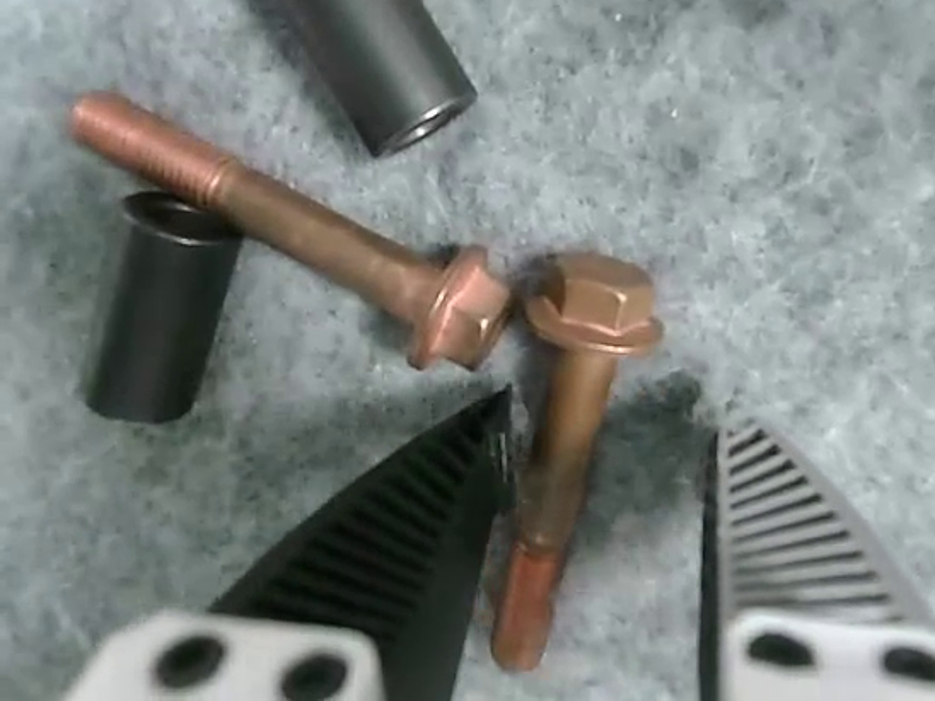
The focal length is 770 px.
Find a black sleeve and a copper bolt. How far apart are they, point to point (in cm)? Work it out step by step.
Black sleeve: pixel (162, 311), depth ≈ 11.8 cm
Copper bolt: pixel (567, 447), depth ≈ 12.2 cm
Offset across the image ≈ 6.6 cm
Depth offset = 12.2 - 11.8 = 0.4 cm
Total distance = √(offset across the image² + depth offset²) = √(6.6² + 0.4²) = 6.6 cm
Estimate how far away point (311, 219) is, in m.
0.12
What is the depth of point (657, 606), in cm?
13.5
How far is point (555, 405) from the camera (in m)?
0.12
